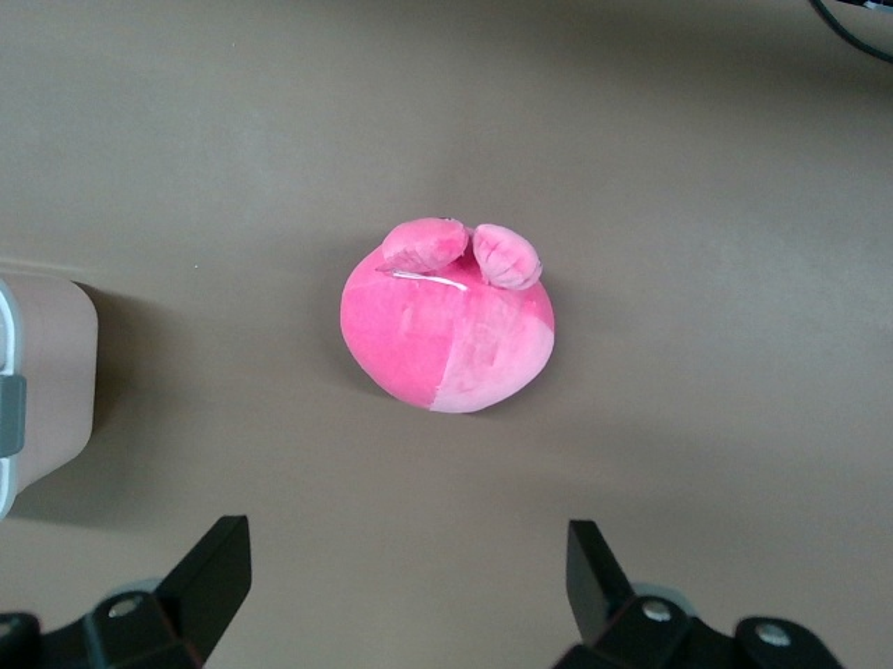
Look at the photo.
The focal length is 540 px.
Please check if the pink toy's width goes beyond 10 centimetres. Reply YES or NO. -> YES.
